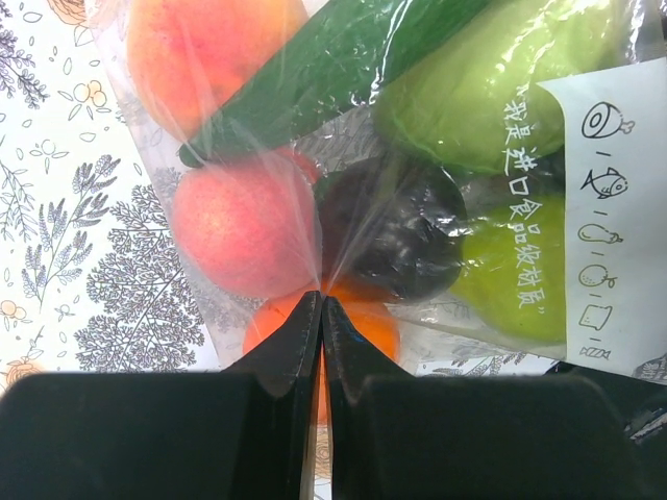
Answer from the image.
Question: Estimate how far from the lens the spot at pixel 33,85 is. Answer in millimeters. No need to be exact. Just the number.
Answer: 217

Question: Taking the spot at pixel 643,128 as the reference, how far behind it is the spot at pixel 510,139 in depth? Answer in millimeters. No need to be exact. Just the number.
Answer: 20

Question: The spot at pixel 538,298 — depth? Answer in millimeters. No need to be exact. Just the number.
Answer: 155

